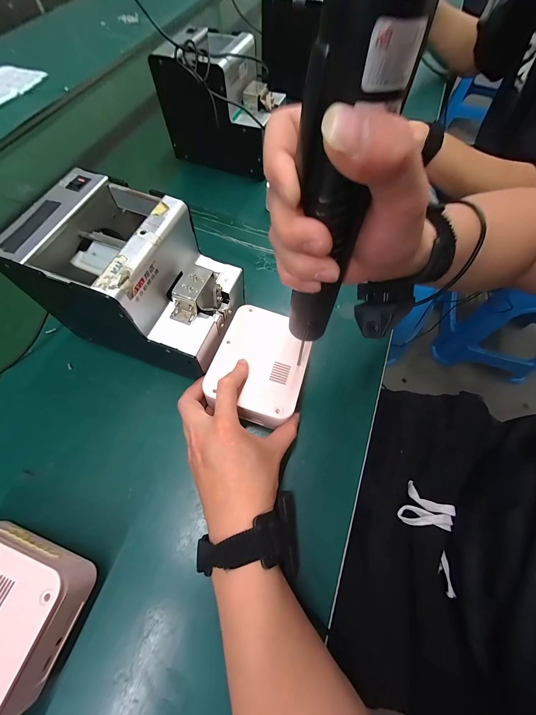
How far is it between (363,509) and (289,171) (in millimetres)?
450

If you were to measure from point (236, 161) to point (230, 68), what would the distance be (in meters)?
0.11

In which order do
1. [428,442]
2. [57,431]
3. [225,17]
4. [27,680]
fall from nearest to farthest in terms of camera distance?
[27,680], [57,431], [428,442], [225,17]

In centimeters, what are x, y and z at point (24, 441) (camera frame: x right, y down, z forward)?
(-27.2, 9.5, 30.5)

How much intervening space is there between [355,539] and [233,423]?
0.963 feet

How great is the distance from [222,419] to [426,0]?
241 mm

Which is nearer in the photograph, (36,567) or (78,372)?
(36,567)

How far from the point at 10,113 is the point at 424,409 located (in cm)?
109.4

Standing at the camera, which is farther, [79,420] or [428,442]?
[428,442]

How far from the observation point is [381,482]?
0.43 metres

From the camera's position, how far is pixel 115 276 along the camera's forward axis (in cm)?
22.2

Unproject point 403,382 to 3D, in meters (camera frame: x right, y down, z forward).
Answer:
(0.569, 0.111, 1.129)

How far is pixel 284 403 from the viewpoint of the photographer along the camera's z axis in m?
0.28

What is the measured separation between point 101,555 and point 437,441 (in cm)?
47.6

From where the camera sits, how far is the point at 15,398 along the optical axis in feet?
1.06

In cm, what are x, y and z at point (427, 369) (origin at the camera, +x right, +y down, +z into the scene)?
(67.3, 5.3, 112.8)

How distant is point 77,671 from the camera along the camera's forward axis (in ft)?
0.74

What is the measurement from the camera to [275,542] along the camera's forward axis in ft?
0.68

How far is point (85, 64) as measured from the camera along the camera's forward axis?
82.9 cm

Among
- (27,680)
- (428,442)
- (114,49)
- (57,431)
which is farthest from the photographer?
(114,49)

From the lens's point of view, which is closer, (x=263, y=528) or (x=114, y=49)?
(x=263, y=528)

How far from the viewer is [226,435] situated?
9.08 inches

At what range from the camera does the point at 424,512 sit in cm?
33.5
